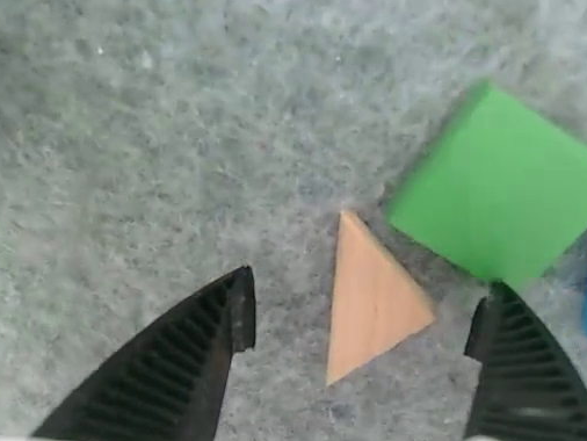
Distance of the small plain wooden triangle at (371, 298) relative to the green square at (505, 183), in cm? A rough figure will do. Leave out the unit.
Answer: 4
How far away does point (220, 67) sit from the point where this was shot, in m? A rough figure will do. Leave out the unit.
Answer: 0.11
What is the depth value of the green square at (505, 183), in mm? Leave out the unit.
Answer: 110
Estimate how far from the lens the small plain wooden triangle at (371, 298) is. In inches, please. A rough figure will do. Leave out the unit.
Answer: 5
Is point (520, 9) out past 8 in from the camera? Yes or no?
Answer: No.
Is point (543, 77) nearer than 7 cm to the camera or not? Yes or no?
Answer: No.
